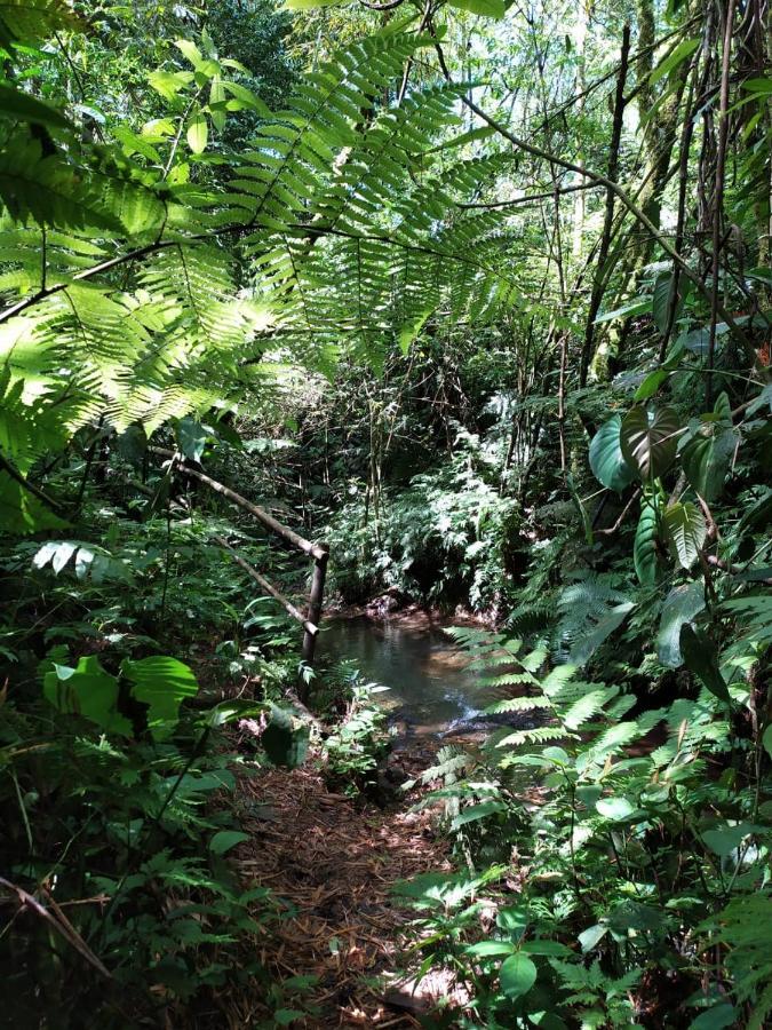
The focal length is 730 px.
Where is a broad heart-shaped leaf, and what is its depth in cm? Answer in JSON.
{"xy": [646, 539], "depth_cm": 257.3}
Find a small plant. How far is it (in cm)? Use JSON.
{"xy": [357, 736], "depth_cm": 463.4}
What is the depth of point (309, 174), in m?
1.84
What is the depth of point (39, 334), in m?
1.80
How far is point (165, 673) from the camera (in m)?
1.70
